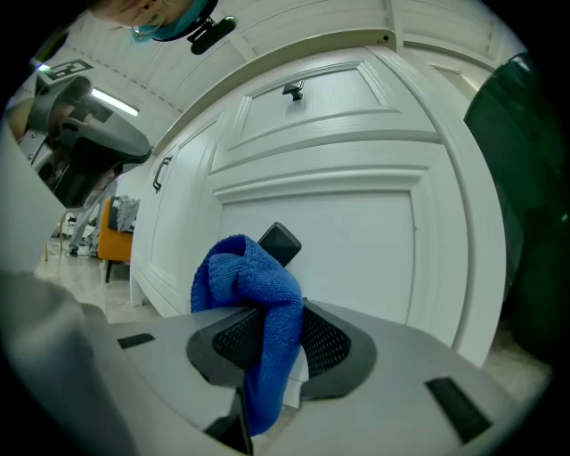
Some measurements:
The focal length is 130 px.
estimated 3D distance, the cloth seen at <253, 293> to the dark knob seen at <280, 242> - 40 mm
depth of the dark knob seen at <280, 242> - 99 mm
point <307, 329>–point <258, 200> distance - 125 mm
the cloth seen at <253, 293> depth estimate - 80 mm
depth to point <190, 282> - 164 mm
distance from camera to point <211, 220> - 161 mm
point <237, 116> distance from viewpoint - 191 mm
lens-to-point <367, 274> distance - 87 mm
